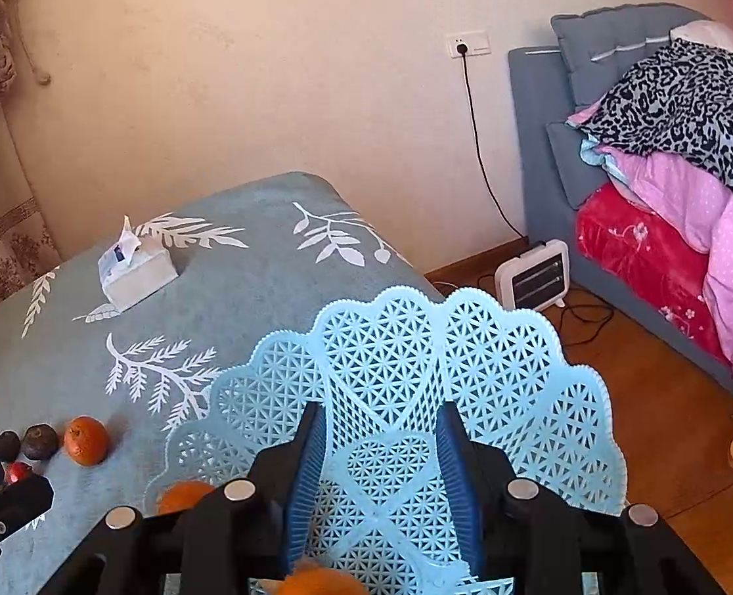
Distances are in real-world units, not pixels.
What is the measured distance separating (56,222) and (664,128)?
1.928 metres

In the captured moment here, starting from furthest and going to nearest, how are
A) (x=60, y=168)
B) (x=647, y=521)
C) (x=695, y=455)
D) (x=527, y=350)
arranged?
(x=60, y=168) > (x=695, y=455) > (x=527, y=350) > (x=647, y=521)

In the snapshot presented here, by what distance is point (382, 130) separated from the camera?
4.197 feet

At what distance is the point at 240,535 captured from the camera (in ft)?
0.221

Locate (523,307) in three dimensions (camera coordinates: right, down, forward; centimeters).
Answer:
(53.8, 3.2, 131.1)

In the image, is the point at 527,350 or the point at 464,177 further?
the point at 464,177

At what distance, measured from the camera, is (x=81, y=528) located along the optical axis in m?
0.196

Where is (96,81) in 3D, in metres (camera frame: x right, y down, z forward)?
(-0.822, -0.664, 0.894)

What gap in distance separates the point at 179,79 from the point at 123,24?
0.938 ft

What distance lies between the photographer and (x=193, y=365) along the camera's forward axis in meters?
0.324

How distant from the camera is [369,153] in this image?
4.281ft

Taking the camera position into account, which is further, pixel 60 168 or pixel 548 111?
pixel 548 111

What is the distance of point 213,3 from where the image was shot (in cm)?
91.4

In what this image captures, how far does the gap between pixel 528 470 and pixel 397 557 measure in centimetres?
7.1

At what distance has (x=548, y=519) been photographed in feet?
0.212

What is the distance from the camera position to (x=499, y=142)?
142.7 cm

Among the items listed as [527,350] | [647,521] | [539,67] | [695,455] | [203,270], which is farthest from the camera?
[539,67]

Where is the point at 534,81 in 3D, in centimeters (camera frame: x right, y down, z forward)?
(61.1, -80.5, 124.8)

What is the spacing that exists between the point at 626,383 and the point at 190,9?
1731 mm

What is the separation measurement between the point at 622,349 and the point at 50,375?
4.683ft

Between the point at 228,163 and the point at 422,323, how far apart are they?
1.143 meters

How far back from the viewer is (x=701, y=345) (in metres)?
0.864

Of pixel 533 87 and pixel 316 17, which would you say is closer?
pixel 316 17
